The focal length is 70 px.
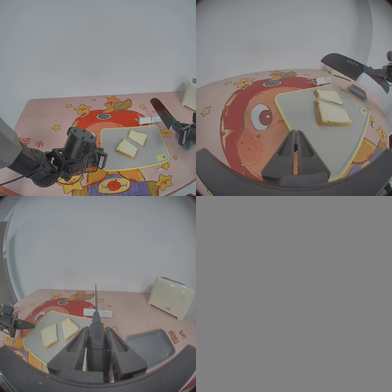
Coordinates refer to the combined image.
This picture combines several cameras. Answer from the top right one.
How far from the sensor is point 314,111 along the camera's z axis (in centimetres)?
13.7

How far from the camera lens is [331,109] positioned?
0.420 ft

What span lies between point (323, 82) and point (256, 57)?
349mm

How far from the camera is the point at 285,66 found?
398mm

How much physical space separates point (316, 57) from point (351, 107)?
499mm

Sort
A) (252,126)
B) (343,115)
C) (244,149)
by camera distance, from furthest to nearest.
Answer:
(343,115)
(252,126)
(244,149)

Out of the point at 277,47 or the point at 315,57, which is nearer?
the point at 277,47

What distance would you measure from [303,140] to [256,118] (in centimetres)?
9.0

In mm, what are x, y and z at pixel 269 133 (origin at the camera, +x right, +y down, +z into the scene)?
(-38, 54, 93)

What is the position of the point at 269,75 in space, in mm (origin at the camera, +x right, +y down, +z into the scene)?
(-113, -106, 294)

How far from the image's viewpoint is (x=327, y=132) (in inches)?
3.93

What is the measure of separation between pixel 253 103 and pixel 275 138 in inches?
3.68

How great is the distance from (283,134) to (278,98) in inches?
3.37

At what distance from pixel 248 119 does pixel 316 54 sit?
0.606 m

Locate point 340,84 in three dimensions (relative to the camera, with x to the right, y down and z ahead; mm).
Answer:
(257, -72, 319)

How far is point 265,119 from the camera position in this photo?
0.366 ft

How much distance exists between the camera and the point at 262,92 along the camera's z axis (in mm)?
177

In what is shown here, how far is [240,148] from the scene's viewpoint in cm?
6.3

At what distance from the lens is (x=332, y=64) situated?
22.2 cm

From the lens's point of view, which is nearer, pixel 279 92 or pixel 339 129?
pixel 339 129

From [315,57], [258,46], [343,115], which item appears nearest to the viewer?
[343,115]

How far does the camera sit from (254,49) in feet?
0.834
